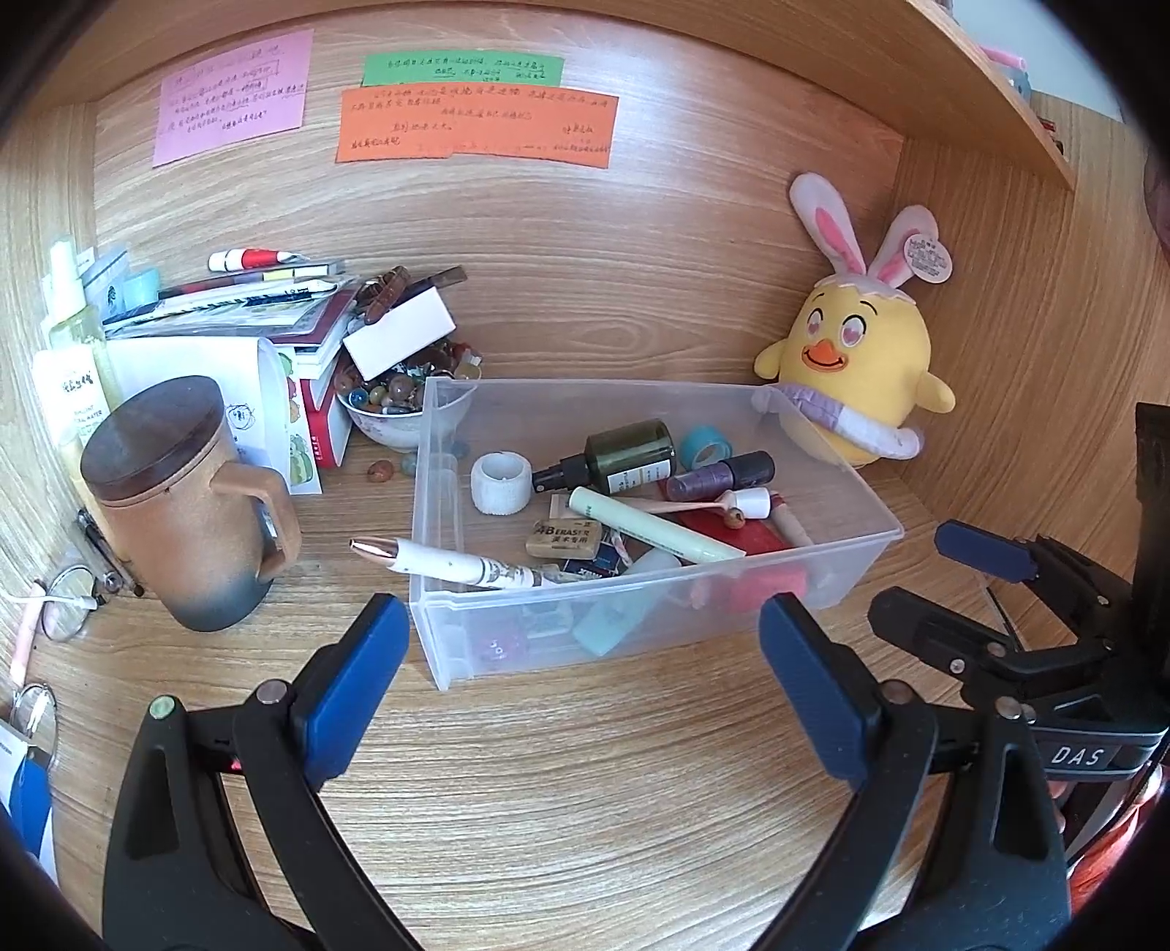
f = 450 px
the white pen at (439, 560) is the destination; in depth from the camera, the yellow plush chick at (856, 381) goes closer
The way the eraser at (567, 540) must go, vertically in the frame, to land at the yellow plush chick at (856, 381) is up.
In the frame, the yellow plush chick at (856, 381) relative to the white pen at (439, 560) is on the right.
To place the eraser at (567, 540) at the yellow plush chick at (856, 381), the robot would have to move it horizontally to the right in the image.
